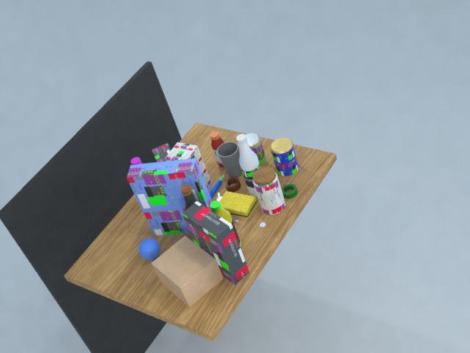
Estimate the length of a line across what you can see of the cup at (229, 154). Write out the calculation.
Real span ~ 12.0 cm
Opposite edges: (224, 143), (240, 175)
Span in the image = sqrt((240 - 224)**2 + (175 - 143)**2) = 36 px
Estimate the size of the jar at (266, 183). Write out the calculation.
Real span ~ 15.6 cm
Opposite edges: (261, 167), (276, 213)
Span in the image = sqrt((276 - 261)**2 + (213 - 167)**2) = 48 px
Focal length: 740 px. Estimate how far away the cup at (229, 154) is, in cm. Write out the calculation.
Depth = focal length * real span / span in the image = 740 * 12.0 / 36 = 246.7 cm
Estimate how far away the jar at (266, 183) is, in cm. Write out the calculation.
Depth = focal length * real span / span in the image = 740 * 15.6 / 48 = 240.5 cm
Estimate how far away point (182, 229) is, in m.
2.327
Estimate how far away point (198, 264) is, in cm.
210.8
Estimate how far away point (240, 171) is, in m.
2.461
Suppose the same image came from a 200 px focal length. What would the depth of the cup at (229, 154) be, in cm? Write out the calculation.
Depth = focal length * real span / span in the image = 200 * 12.0 / 36 = 66.7 cm
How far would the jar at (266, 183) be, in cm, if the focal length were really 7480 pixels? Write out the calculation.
Depth = focal length * real span / span in the image = 7480 * 15.6 / 48 = 2431.0 cm
